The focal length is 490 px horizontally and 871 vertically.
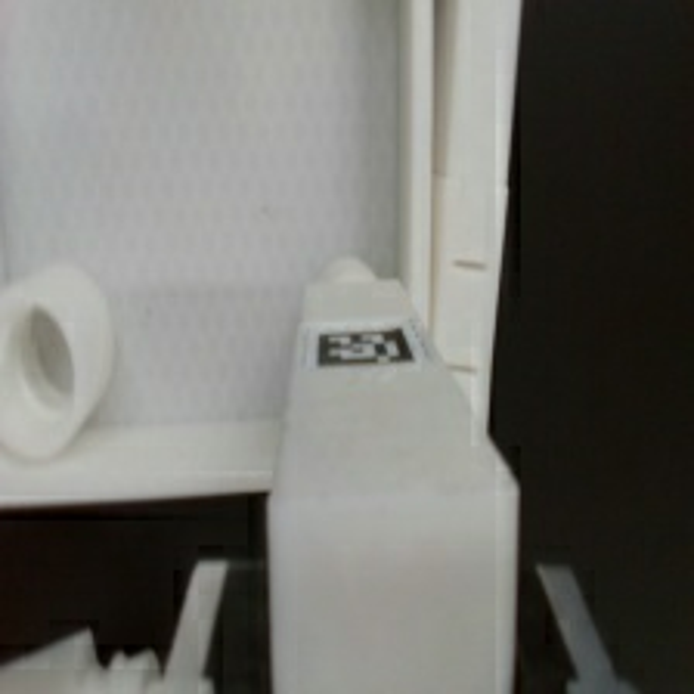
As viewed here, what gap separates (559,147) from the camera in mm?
190

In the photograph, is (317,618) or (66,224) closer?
(317,618)

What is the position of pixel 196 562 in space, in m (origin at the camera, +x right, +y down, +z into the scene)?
(-0.063, 0.050, 0.199)

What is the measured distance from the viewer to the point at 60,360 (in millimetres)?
178

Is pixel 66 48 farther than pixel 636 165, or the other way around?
pixel 636 165

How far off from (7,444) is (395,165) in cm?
14.3

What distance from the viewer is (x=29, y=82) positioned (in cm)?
16.8

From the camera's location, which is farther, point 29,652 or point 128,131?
point 29,652

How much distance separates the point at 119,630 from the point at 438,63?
0.174 meters

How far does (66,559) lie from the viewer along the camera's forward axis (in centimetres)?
19.3

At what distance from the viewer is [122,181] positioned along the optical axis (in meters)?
0.175

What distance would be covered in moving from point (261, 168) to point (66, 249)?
0.071 m

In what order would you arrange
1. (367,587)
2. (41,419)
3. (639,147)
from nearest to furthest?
(367,587)
(41,419)
(639,147)

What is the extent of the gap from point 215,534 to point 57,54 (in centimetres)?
11.3

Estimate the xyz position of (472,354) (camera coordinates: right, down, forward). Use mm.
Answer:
(41, 3, 167)

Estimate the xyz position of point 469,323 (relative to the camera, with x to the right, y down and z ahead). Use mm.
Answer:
(40, -3, 166)

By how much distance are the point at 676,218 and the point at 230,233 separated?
0.177 metres

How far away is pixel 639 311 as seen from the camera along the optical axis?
0.202 metres

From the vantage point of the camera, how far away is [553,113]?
0.617 ft

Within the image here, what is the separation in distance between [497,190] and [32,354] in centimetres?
16.4

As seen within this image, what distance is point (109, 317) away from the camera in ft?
0.590

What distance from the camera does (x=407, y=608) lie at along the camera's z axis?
0.062 meters

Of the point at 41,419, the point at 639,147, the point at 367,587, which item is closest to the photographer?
the point at 367,587
